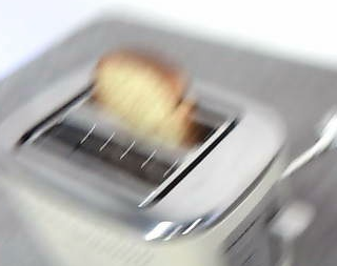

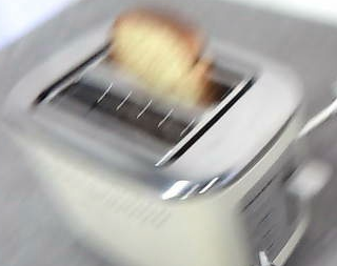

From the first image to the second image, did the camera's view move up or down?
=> Down.
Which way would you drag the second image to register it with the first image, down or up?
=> Down.
